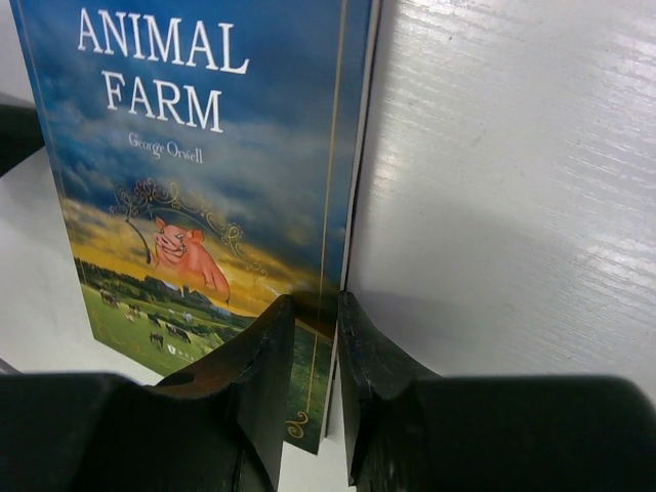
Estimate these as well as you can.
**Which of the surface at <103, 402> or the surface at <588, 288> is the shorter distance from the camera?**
surface at <103, 402>

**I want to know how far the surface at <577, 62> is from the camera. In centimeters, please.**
8.9

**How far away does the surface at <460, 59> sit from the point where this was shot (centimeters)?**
9.9

